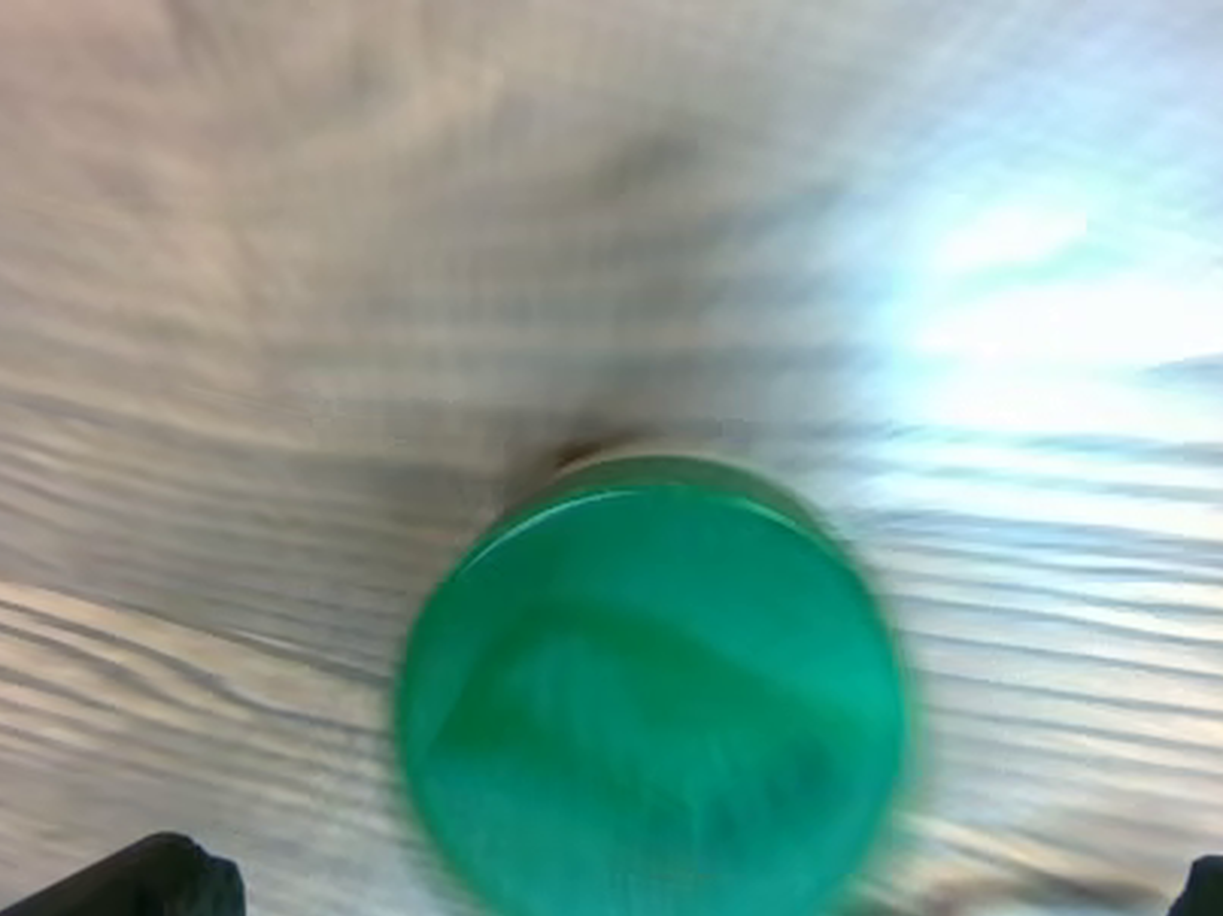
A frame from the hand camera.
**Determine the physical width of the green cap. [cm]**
A grasp on the green cap requires a jaw opening of about 6.1cm.

